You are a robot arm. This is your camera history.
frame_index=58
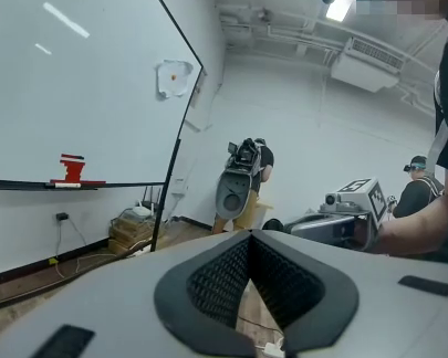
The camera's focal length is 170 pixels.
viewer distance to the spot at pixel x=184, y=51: 0.84 m
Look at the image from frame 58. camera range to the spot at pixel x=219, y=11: 1.65 m
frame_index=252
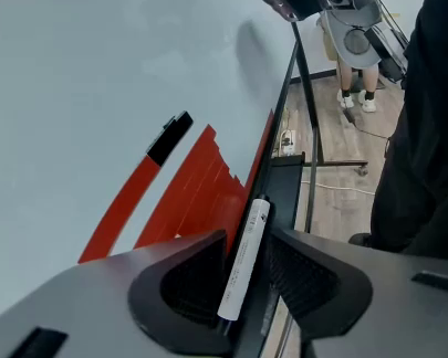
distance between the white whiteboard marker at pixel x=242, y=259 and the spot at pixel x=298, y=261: 0.07 m
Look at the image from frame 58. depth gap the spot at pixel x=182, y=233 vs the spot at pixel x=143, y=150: 1.37 m
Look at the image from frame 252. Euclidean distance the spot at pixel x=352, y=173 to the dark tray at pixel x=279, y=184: 0.93 m
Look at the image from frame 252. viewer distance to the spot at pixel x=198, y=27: 0.11 m
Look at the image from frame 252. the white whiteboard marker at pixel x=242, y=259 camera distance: 0.14 m
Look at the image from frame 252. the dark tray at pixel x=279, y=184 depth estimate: 0.18 m
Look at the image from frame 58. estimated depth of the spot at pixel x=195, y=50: 1.64 m
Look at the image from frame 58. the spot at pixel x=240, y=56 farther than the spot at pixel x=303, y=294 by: 2.41 m
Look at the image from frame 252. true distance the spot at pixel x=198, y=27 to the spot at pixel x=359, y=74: 1.84 m
